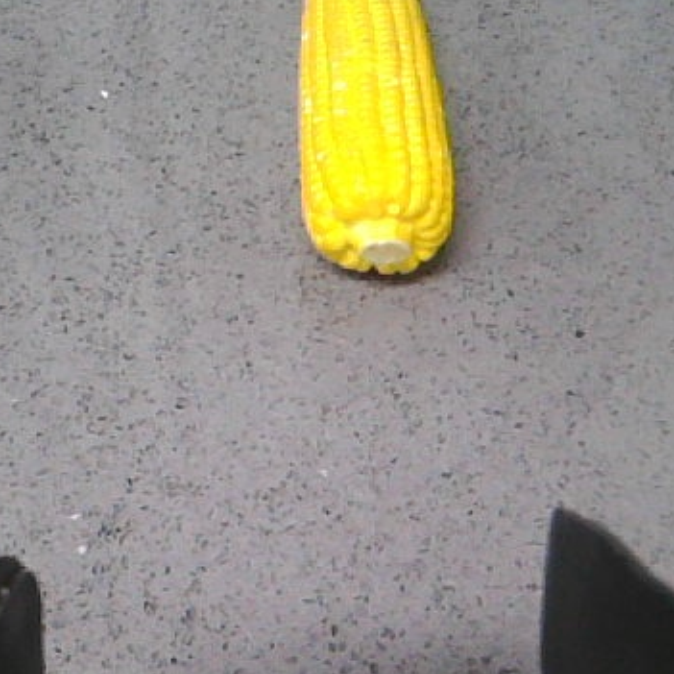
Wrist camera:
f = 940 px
**Question:** How far to the left or right of where the gripper is pointing is the corn seen at x=377, y=104 (mm)? Roughly is fine.
**Answer:** right by 28 mm

**Question:** Approach-axis distance from fingertips to the corn seen at x=377, y=104, please. (Unit: mm) Roughly is fine.
**Answer:** 230 mm

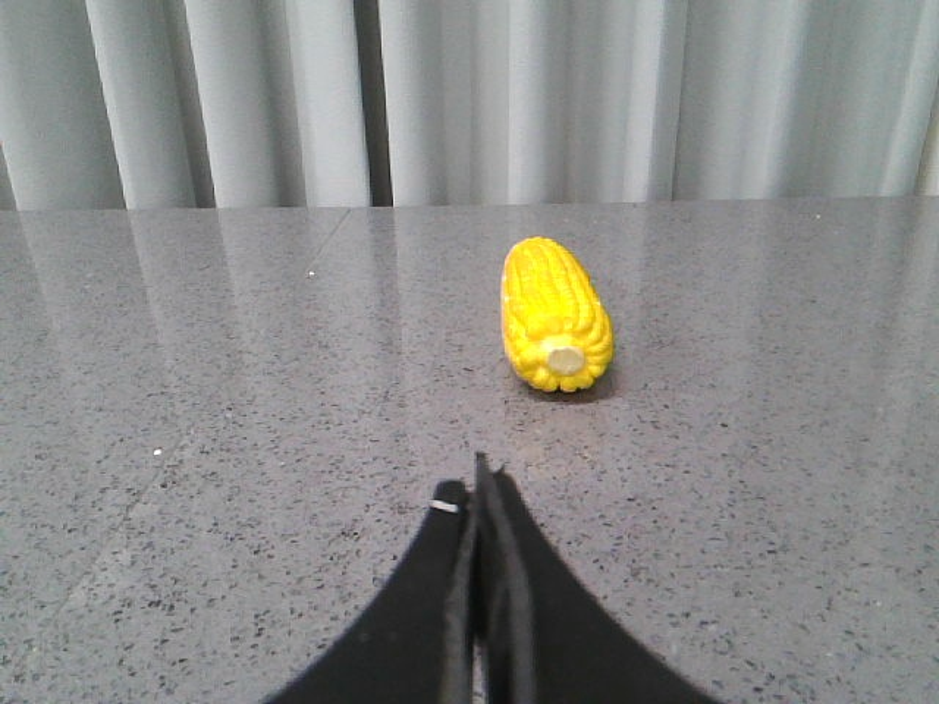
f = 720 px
**Question:** How far to the left or right of where the gripper is pointing is the corn seen at x=555, y=313 (mm)? Roughly is fine.
**Answer:** right by 37 mm

**Question:** Approach-axis distance from fingertips to the corn seen at x=555, y=313, please. (Unit: mm) Roughly is fine.
**Answer:** 214 mm

